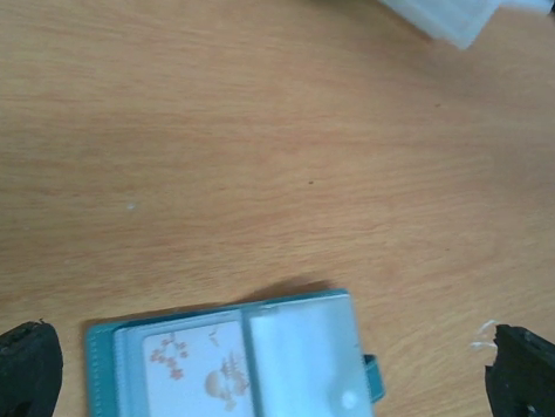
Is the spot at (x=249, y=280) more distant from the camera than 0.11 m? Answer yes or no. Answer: Yes.
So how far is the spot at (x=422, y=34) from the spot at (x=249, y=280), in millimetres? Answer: Roughly 319 mm.
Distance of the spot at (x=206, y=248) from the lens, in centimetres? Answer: Roughly 26.4 cm.
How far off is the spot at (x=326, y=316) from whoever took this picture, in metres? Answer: Roughly 0.264 m.
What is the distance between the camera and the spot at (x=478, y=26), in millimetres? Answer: Roughly 419 mm.
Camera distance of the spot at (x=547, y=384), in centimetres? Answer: Roughly 7.5 cm.
